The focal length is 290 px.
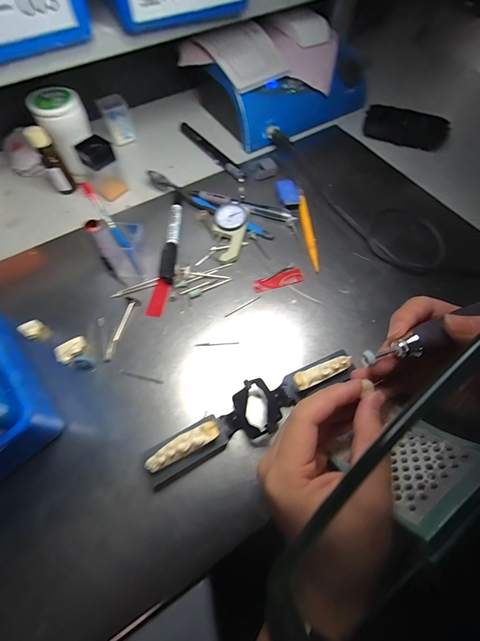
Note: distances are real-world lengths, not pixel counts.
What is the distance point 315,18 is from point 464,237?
1.115ft

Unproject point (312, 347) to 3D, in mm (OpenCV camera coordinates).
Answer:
(70, 26, 278)

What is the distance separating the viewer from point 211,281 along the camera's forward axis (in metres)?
0.31

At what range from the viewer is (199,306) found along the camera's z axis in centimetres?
29.8

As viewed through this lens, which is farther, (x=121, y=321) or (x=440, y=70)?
(x=440, y=70)

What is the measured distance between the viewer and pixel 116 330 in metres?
0.29

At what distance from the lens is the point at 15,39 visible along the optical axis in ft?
0.81

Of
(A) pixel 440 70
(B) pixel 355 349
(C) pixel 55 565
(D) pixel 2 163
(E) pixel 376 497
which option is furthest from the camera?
(A) pixel 440 70

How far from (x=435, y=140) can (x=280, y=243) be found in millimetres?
301

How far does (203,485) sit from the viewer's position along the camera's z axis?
0.744 ft

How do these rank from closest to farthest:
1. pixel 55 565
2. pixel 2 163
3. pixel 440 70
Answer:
pixel 55 565 → pixel 2 163 → pixel 440 70

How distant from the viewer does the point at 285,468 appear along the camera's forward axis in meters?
0.17

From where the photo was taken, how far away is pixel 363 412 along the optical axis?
0.614 feet

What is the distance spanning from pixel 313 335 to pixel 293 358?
3.3 centimetres

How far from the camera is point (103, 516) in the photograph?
0.22m

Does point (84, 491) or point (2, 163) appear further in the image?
point (2, 163)

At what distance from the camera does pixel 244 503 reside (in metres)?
0.23

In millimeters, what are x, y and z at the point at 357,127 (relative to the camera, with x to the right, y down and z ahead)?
(174, -285, 429)

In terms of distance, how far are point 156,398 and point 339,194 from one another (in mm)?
324

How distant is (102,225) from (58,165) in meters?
0.15

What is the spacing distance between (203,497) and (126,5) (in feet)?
1.41

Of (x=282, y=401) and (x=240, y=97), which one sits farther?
(x=240, y=97)

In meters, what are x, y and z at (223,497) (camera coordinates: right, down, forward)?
(-0.012, 0.138, 0.225)
